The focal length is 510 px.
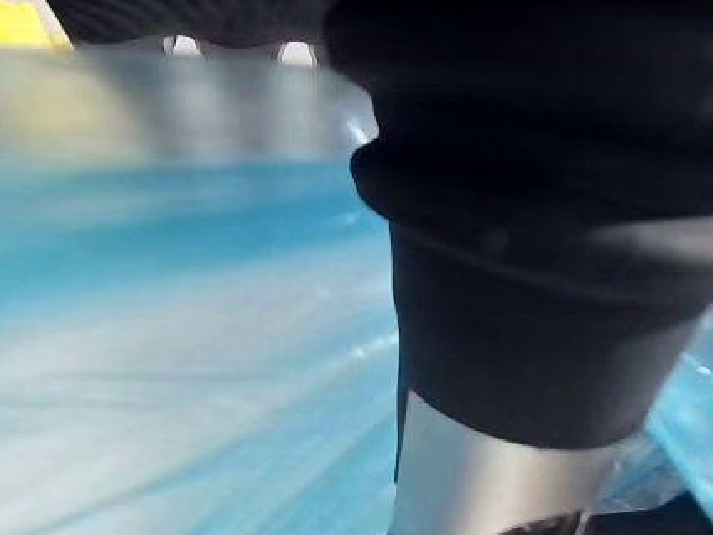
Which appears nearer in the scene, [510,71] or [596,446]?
[510,71]

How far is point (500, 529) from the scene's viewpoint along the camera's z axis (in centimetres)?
9.6

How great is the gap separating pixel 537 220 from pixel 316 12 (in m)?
0.048

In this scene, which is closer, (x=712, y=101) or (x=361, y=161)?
(x=712, y=101)

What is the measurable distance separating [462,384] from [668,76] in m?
0.054

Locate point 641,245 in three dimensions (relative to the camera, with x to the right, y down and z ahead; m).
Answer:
(0.035, -0.003, 0.062)

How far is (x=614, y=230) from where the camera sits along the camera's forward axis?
0.204 feet

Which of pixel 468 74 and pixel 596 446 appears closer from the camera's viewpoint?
pixel 468 74

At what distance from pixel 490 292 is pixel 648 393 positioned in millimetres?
33

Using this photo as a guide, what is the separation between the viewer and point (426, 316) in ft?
0.280

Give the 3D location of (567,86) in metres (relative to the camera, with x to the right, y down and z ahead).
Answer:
(0.024, -0.021, 0.058)

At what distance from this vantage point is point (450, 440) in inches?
3.69

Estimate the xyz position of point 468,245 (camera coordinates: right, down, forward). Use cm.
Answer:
(1.6, -0.3, 7.0)

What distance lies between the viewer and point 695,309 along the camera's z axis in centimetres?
7.1

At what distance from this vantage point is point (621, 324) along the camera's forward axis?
0.235 feet

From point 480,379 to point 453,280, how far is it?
0.060 feet

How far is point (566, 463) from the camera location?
3.47 inches

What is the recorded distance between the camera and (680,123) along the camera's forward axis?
0.185ft

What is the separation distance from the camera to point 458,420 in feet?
0.297

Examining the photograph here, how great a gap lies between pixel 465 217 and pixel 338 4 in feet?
0.113
